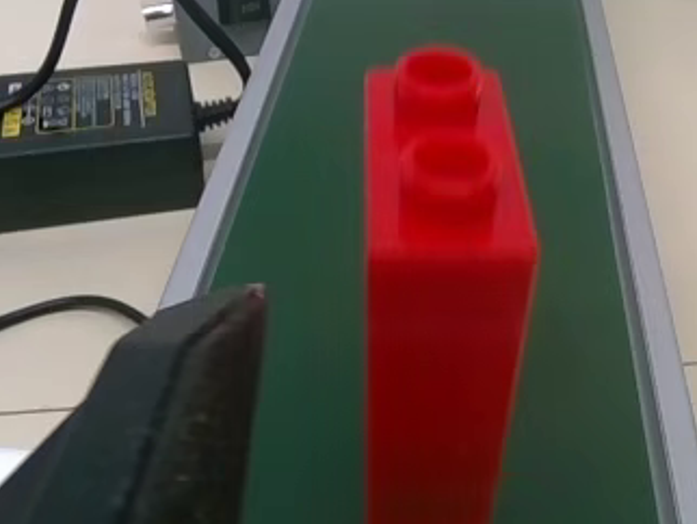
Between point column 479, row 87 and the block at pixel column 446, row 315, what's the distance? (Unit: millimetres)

29 mm

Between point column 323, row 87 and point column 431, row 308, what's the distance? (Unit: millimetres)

145 mm

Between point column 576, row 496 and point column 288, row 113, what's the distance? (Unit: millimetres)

120 mm

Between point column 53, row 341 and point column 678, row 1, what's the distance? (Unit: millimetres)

328 mm

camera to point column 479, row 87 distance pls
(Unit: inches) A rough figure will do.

4 in

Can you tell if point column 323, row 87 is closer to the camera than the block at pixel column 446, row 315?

No

